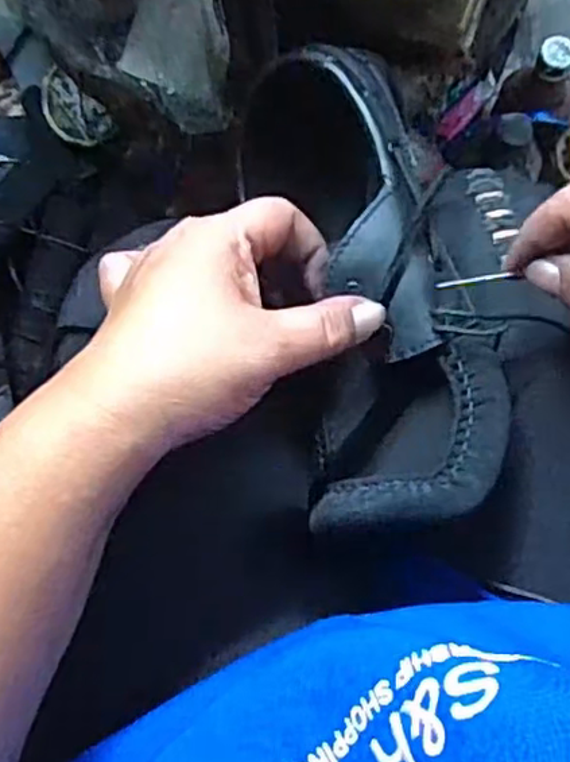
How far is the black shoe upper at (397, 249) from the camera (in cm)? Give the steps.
Endpoints: (354, 48), (449, 524)
True span ≈ 20.8 cm
Span in the image = √((449 − 354)² + (524 − 48)²) = 485 px
Focal length ≈ 790 px
Distance from the camera = focal length × true span / span in the image = 790 × 20.8 / 485 = 33.9 cm
